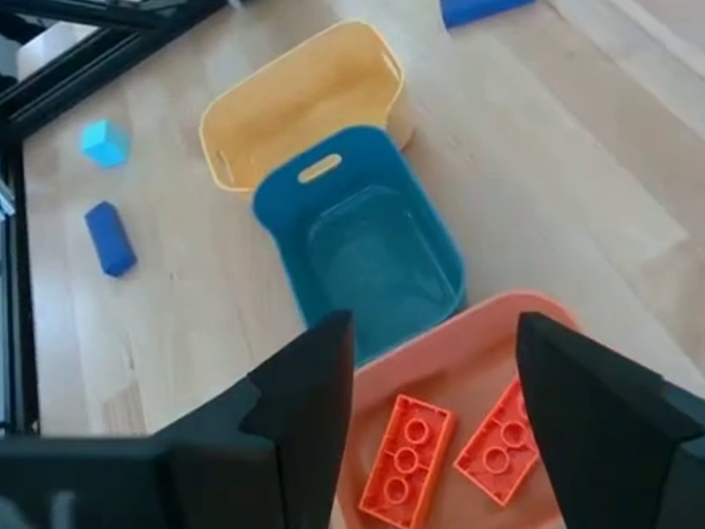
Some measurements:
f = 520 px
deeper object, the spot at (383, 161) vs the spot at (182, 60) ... the spot at (182, 60)
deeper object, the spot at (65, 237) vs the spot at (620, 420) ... the spot at (65, 237)
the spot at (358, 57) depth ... 15.9 in
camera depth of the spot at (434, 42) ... 17.0 in
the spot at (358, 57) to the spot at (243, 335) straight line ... 9.1 in
